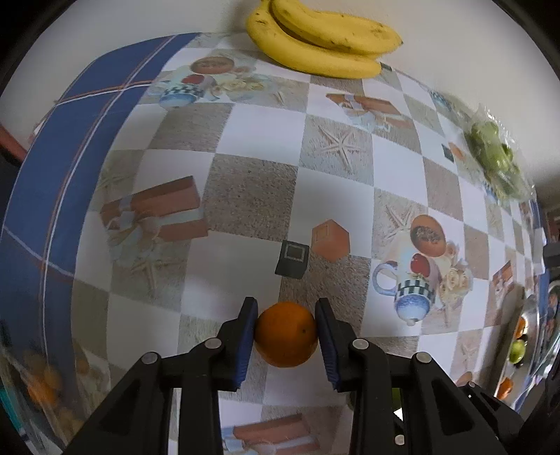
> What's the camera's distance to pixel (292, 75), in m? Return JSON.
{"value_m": 0.184}
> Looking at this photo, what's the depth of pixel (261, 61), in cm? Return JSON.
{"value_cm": 18.4}
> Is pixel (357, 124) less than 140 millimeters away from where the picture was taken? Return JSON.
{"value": false}
